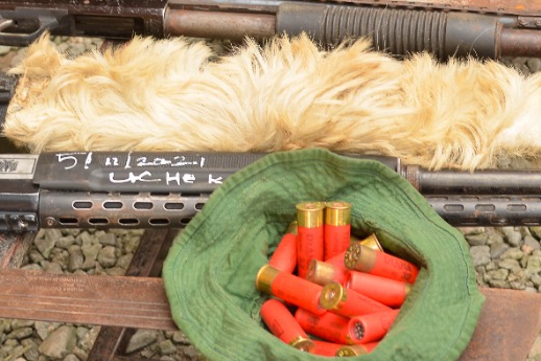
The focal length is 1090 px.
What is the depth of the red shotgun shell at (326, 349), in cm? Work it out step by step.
Endpoints: (311, 340), (342, 346)
Actual size ≈ 6.5 cm
Apparent size = √((342 - 311)² + (346 - 340)²) = 32 px
Distance from the camera = focal length × actual size / apparent size = 1090 × 6.5 / 32 = 221.4 cm
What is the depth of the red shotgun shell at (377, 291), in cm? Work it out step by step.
Endpoints: (346, 280), (406, 297)
Actual size ≈ 13.1 cm
Apparent size = √((406 - 346)² + (297 - 280)²) = 62 px
Distance from the camera = focal length × actual size / apparent size = 1090 × 13.1 / 62 = 230.3 cm
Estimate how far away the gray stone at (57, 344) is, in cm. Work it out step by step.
Endpoints: (73, 327), (46, 357)
Actual size ≈ 11.9 cm
Apparent size = √((73 - 46)² + (357 - 327)²) = 40 px
Distance from the camera = focal length × actual size / apparent size = 1090 × 11.9 / 40 = 324.3 cm
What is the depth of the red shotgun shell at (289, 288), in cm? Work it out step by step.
Endpoints: (255, 280), (323, 308)
Actual size ≈ 15.7 cm
Apparent size = √((323 - 255)² + (308 - 280)²) = 74 px
Distance from the camera = focal length × actual size / apparent size = 1090 × 15.7 / 74 = 231.3 cm
